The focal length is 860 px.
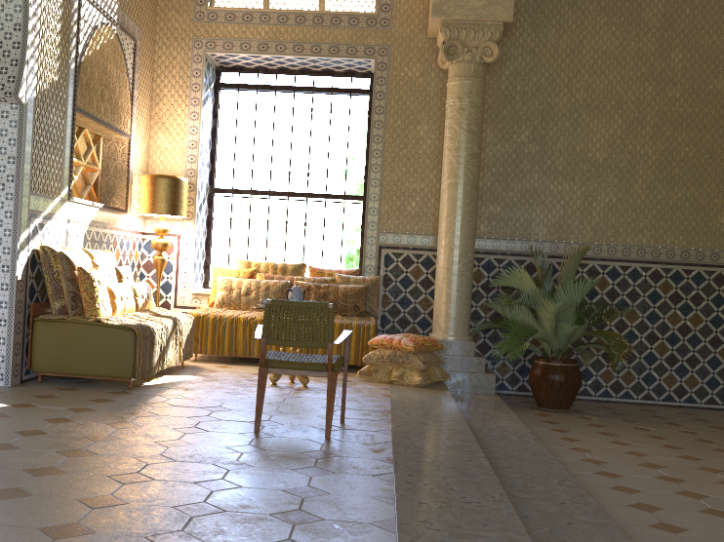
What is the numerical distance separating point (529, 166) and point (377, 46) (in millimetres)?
3144

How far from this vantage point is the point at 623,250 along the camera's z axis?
46.1ft

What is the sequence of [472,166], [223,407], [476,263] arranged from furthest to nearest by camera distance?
[476,263] → [472,166] → [223,407]

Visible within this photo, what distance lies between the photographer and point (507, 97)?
46.3 feet

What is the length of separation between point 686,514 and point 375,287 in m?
7.06

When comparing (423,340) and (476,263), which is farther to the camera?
(476,263)

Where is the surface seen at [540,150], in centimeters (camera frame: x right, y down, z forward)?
(285, -193, 1408)

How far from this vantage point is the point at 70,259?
9844mm

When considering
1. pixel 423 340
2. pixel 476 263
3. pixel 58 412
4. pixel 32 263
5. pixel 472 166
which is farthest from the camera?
pixel 476 263

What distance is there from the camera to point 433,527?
517cm

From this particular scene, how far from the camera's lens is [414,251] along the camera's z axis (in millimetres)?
14135

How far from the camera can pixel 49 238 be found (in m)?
10.2

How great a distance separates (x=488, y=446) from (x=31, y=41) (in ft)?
21.5

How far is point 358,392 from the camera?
10.7 meters

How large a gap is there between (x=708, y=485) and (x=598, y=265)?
5.99 meters

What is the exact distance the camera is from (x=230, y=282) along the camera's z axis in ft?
44.3

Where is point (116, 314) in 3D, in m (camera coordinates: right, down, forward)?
(-3.01, 0.53, 10.46)

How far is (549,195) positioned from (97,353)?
780 centimetres

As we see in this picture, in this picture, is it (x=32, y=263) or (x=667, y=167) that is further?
(x=667, y=167)

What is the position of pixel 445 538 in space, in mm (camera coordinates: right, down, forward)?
(477, 1539, 4972)

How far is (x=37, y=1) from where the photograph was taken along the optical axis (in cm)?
949

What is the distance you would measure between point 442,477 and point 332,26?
31.3ft

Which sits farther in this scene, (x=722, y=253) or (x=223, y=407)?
(x=722, y=253)
